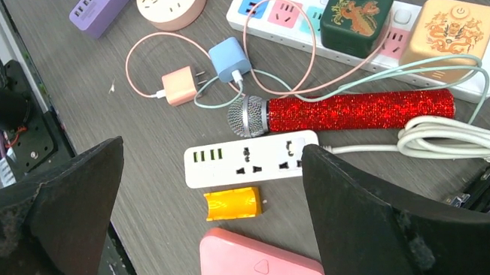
**Forward distance along the gripper's pointing direction, fingertips to the dark green cube adapter at (x=354, y=20)?**
18.3cm

**How far away from the fingertips is the white power strip at (x=261, y=158)?**
22.9cm

**Does reaching the dark green cube adapter at (x=354, y=20) mean moving the hand left or right?**
Right

